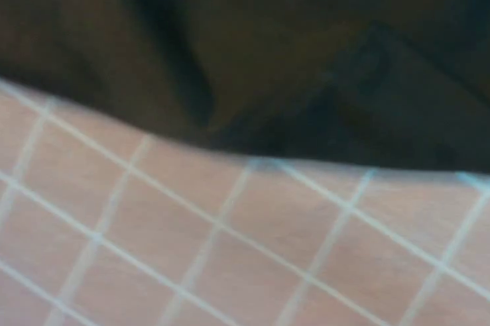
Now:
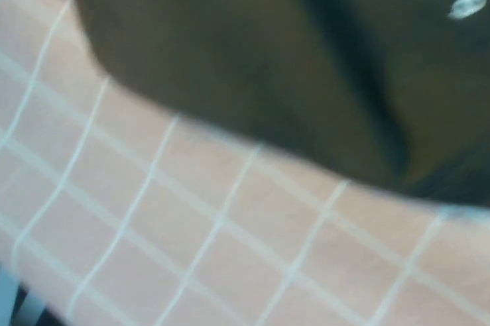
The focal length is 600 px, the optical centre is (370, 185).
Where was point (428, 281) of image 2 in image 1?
[238, 237]
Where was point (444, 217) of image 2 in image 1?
[250, 170]
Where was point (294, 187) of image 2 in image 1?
[93, 146]
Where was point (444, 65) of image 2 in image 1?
[242, 13]
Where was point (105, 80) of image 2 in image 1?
out of view
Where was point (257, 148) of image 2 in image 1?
[51, 104]
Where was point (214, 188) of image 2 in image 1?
[4, 150]
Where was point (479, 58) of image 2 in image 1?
[276, 6]
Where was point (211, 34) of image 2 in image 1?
out of view
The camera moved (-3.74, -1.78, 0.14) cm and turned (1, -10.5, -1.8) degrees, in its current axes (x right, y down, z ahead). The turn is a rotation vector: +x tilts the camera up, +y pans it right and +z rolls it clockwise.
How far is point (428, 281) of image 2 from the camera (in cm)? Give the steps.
In image 1: (238, 237)
Lens distortion: small
Without the rotation = (238, 237) rotated by (-1, 10.5, 1.8) degrees = (348, 244)
Disparity in x = 348 − 428 = -80 px
Pixels from centre = 348 − 370 = -22 px
Depth = (focal length × move right − pixels from centre × move ahead) / disparity = (600 × (-3.74) − (-22) × 0.14) / (-80) = (-2244 − (-3.08)) / (-80) = -2240.92 / (-80) = 28.0 cm
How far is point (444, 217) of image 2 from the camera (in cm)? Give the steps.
In image 1: (250, 170)
Lens distortion: small
Without the rotation = (250, 170) rotated by (-1, 10.5, 1.8) degrees = (362, 179)
Disparity in x = 362 − 444 = -82 px
Pixels from centre = 362 − 370 = -8 px
Depth = (focal length × move right − pixels from centre × move ahead) / disparity = (600 × (-3.74) − (-8) × 0.14) / (-82) = (-2244 − (-1.12)) / (-82) = -2242.88 / (-82) = 27.4 cm
